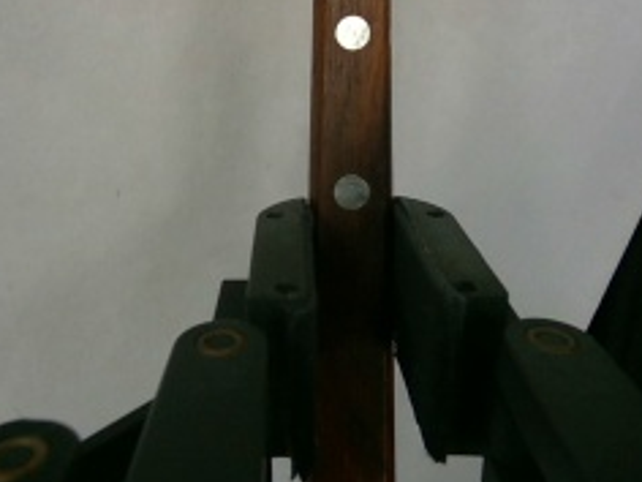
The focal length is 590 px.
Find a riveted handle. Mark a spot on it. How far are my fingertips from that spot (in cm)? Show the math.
Where the fingertips would meet: pixel (352, 247), depth ≈ 11.4 cm
Riveted handle: pixel (352, 126), depth ≈ 8.7 cm
Forward = object depth − fingertip depth = 8.7 − 11.4 = -2.7 cm
Right of the fingertips ≈ -0.2 cm
Down from the fingertips ≈ -1.9 cm
Straight-line distance = √(forward² + right² + down²) = √((-2.7)² + (-0.2)² + (-1.9)²) = 3.3 cm
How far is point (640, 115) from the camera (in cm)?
15.3
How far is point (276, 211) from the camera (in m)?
0.094
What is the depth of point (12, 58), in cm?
12.9
